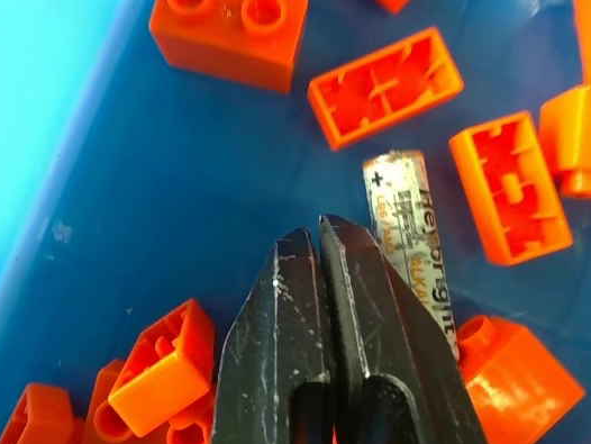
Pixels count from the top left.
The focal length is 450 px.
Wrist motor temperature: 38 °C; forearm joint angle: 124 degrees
> Tell me the distance from the camera to the spot at pixel (202, 165). Reply in plain English.
Relative to the camera, the spot at pixel (202, 165) sits at a depth of 10.8 cm.
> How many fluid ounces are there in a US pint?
16 fluid ounces
> Need depth of the spot at pixel (51, 155) from the camera. Reply in plain English.
Measured from the camera, the spot at pixel (51, 155) is 10.6 cm away.
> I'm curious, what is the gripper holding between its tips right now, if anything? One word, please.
Nothing
> Can you tell how far the spot at pixel (432, 252) is from the camera? Reply in plain English.
From the viewpoint of this photo, the spot at pixel (432, 252) is 10.5 cm away.
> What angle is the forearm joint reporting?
The forearm joint is reporting an angle of 124 degrees.
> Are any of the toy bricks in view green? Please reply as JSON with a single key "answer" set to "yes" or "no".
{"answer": "no"}
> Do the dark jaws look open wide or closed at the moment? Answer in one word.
Closed
> What's the camera depth reading for the battery at (411, 244)? Reply in plain English.
From the viewpoint of this photo, the battery at (411, 244) is 10.5 cm away.
